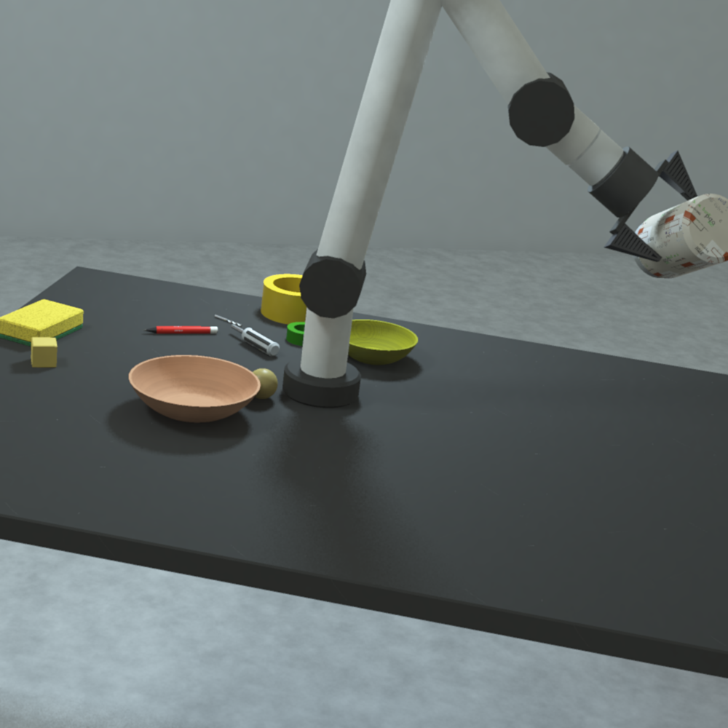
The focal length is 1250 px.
Q: Which has the larger distance to the camera, the pen at [183, 330] or the point at [306, 612]?
A: point at [306, 612]
Q: Compute the depth of the sponge at [41, 322] in camera coordinates. [meters] A rough figure will do. Number only.
A: 1.7
Q: i need the depth for the cube at [44, 352]
[meters] A rough figure will do. Number only.
A: 1.6
Q: Measure the sponge at [41, 322] to the point at [362, 695], straight line. [meters] A rough figure will do. Number only.
A: 1.0
Q: So which is further, the point at [268, 674] or the point at [155, 405]?
A: point at [268, 674]
